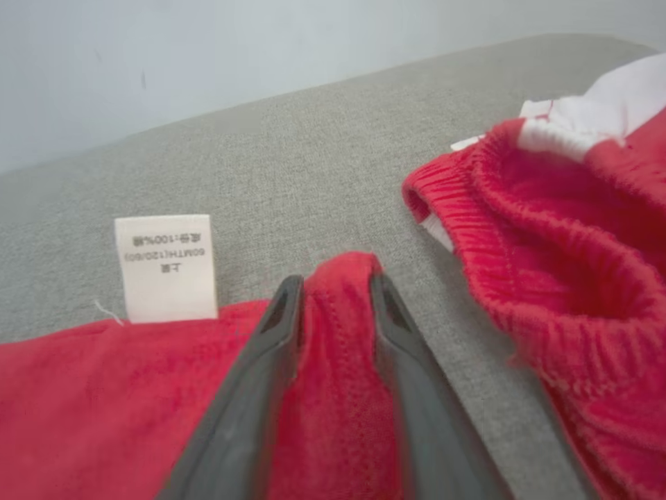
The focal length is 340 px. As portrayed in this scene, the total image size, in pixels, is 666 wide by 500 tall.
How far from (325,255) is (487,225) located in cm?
5.5

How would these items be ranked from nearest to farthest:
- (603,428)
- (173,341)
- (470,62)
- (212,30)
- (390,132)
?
1. (603,428)
2. (173,341)
3. (390,132)
4. (470,62)
5. (212,30)

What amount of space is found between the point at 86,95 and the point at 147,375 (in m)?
0.39

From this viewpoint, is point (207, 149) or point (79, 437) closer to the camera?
point (79, 437)

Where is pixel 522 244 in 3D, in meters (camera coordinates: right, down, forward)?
(0.045, -0.001, 0.080)

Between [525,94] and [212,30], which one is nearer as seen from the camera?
[525,94]

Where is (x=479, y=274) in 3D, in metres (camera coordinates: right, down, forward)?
(0.033, 0.006, 0.077)

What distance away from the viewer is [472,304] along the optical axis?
0.328 ft

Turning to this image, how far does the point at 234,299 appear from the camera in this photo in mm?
113

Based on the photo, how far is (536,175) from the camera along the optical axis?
0.09 metres

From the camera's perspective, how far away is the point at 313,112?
0.20 m

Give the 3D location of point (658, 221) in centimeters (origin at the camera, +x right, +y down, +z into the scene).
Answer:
(6.5, -0.6, 6.4)

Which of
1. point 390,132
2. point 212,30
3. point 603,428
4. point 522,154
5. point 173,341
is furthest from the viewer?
point 212,30

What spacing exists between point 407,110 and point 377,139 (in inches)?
1.41

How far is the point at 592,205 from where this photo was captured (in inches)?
2.99

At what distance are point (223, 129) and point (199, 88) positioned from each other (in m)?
0.22

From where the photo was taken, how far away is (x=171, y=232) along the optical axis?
0.10 meters

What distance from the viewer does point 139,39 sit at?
0.34 m

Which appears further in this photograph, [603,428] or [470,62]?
[470,62]

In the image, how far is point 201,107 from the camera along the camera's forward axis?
39.2cm

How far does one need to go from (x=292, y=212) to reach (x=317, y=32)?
0.29m

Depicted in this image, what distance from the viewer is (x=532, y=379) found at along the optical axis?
0.08 meters
